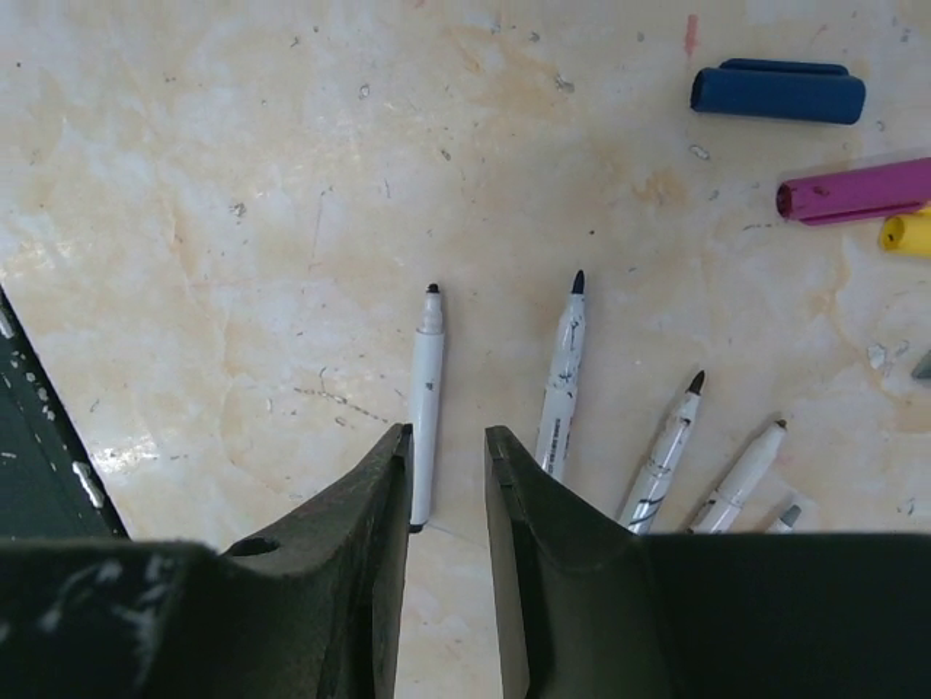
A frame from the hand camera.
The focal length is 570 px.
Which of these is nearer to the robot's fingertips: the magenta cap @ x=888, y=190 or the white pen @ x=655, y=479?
the white pen

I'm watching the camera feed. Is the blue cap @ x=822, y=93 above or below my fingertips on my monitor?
above

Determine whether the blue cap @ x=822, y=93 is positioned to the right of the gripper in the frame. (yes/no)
yes

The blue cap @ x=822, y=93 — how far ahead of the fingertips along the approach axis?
roughly 6.4 cm

